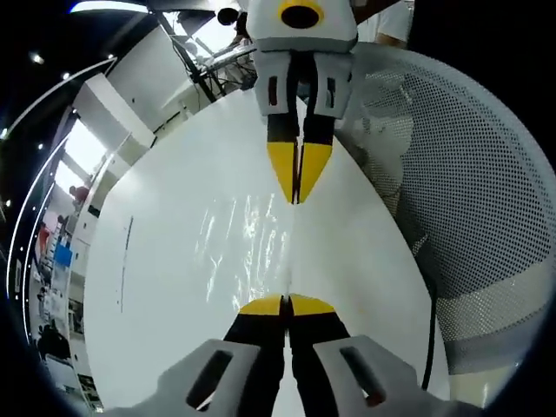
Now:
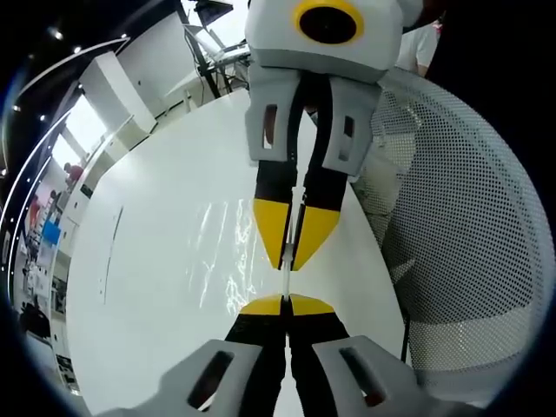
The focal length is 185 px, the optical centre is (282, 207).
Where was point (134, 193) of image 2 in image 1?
[140, 203]
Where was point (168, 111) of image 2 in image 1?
[166, 124]
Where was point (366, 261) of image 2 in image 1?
[381, 239]
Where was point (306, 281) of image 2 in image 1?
[322, 267]
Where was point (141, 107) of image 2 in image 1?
[138, 123]
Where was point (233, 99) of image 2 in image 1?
[229, 100]
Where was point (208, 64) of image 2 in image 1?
[200, 70]
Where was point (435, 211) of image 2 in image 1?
[444, 178]
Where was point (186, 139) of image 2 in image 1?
[186, 145]
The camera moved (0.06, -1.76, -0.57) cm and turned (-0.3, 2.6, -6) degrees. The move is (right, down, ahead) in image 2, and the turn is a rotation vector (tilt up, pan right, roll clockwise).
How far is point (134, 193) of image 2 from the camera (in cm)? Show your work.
Same point in image 1: (140, 203)
Lens distortion: too large to triangulate
Depth by eye ≈ 43.0 cm
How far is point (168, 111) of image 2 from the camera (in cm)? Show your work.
Same point in image 1: (166, 124)
Lens distortion: too large to triangulate
Depth by eye ≈ 343.5 cm
